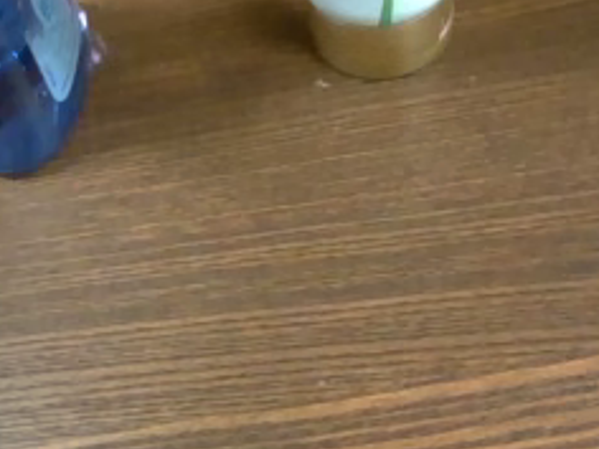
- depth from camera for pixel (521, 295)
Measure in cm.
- 22.6 centimetres
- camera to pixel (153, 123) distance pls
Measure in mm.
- 276 millimetres
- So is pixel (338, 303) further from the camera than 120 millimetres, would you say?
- yes
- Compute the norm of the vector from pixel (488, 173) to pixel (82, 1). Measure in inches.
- 6.8 inches
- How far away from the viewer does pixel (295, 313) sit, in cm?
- 23.1 centimetres
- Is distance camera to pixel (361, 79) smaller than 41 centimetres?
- yes
